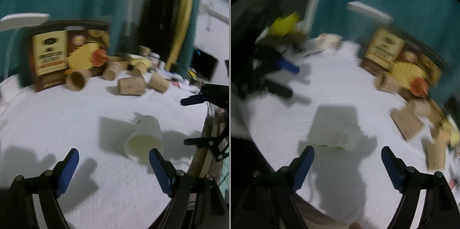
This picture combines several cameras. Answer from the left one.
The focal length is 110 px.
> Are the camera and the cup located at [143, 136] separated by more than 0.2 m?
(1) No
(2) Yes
1
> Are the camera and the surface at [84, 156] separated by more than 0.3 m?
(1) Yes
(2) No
2
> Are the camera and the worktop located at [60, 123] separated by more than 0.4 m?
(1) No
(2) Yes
1
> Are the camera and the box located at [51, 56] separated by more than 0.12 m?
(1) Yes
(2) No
1
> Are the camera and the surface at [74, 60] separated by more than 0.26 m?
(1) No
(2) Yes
2
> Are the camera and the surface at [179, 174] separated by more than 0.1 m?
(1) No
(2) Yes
1
